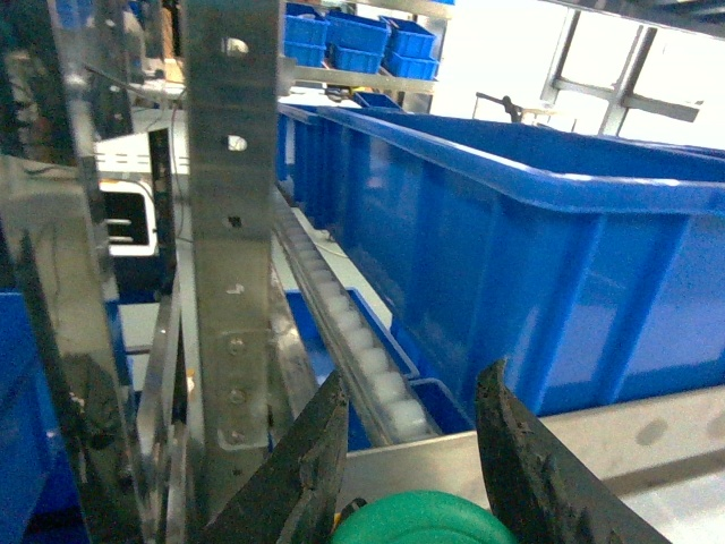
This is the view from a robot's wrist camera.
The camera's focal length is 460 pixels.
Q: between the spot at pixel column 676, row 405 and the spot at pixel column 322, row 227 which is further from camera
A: the spot at pixel column 322, row 227
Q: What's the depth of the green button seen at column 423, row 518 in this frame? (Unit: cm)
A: about 7.3 cm
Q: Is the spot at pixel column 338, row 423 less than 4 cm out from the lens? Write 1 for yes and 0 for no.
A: 0
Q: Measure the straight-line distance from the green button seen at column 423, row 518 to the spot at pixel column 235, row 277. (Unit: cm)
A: about 24.7 cm
